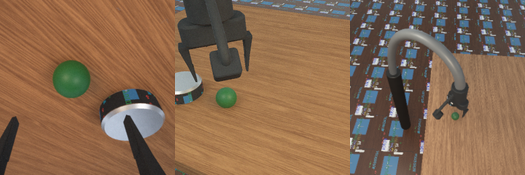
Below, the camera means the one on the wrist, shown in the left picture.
Query: In terms of distance to the camera, which is greater: the ball located at (71, 78) or the can located at (132, 106)?
Result: can
Query: Find the distance between point (106, 130) and the camera. [m]
Result: 0.218
Query: Would point (13, 37) be farther from the viewpoint than point (117, 94)? Return a boolean.
Result: False
Query: Compute the depth of point (51, 37) in camera coordinates. [m]
Result: 0.158
Query: Estimate the real-world distance between the ball located at (71, 78) and point (26, 4). [m]
Result: 0.081
